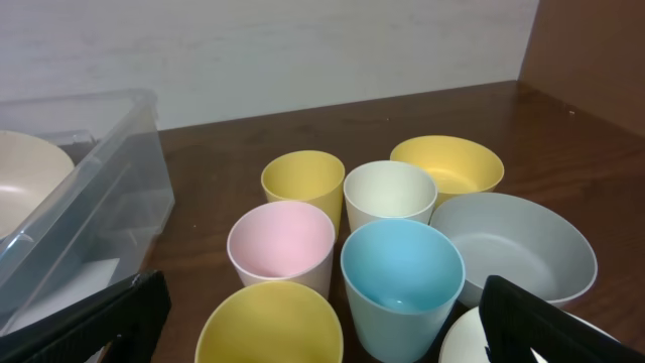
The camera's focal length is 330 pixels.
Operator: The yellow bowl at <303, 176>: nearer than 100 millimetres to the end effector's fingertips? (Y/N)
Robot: N
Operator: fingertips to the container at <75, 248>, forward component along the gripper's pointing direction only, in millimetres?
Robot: 114 millimetres
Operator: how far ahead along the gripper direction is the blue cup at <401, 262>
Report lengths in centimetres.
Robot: 13.1 centimetres
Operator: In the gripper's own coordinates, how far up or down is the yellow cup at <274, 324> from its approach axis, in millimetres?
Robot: down 101 millimetres
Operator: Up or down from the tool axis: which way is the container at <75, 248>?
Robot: down
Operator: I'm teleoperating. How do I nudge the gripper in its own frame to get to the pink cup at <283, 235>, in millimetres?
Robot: left 31 millimetres / down 85 millimetres / forward 159 millimetres
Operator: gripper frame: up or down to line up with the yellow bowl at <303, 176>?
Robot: down
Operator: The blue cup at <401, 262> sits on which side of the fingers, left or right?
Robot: right
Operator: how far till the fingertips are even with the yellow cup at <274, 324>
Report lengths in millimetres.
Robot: 81 millimetres
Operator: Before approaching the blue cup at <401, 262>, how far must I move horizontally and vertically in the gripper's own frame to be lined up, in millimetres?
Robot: right 62 millimetres / down 91 millimetres
